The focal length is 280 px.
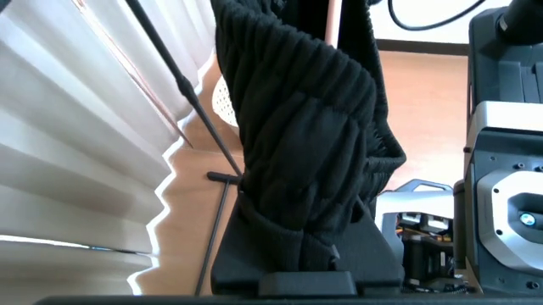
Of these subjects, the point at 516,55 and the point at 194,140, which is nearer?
the point at 516,55

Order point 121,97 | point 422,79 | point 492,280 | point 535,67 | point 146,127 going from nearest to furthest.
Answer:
point 492,280, point 535,67, point 121,97, point 146,127, point 422,79

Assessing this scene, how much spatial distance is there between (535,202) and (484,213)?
7.2cm

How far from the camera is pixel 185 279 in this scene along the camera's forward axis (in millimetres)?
1291

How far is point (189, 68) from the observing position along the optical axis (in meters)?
1.598

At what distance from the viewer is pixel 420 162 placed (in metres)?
1.370

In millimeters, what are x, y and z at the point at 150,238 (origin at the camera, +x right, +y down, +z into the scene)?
(-589, 430, 1378)

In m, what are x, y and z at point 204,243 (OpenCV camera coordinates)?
(-0.309, 0.445, 1.348)

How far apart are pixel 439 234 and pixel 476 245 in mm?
800

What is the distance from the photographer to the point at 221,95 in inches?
53.93

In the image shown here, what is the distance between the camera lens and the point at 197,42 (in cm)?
163.2

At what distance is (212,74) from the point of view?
181.0 cm

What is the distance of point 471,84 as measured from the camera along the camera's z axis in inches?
19.38

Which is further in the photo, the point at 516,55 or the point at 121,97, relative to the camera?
the point at 121,97

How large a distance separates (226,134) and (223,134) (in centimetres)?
1.9

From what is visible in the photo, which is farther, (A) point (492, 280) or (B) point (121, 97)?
(B) point (121, 97)

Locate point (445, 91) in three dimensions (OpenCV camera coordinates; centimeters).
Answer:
(97.6, -34.2, 150.7)

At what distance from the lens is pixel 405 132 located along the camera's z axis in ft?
4.745

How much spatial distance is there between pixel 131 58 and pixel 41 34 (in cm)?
35.8

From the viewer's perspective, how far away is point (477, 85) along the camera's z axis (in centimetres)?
48.1

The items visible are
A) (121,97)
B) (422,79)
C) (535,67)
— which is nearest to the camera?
(535,67)

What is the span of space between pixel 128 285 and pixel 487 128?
145.2 centimetres

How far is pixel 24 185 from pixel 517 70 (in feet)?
3.904
